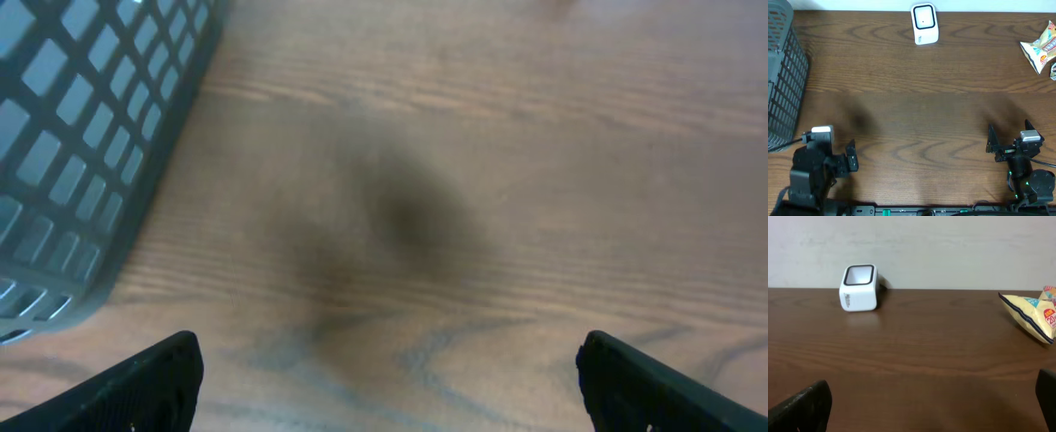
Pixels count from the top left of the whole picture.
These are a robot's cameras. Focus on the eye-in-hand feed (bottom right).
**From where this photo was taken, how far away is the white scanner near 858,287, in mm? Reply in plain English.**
That's 482 mm.

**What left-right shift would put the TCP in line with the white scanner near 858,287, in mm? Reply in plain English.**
Roughly 167 mm left for the white scanner near 858,287.

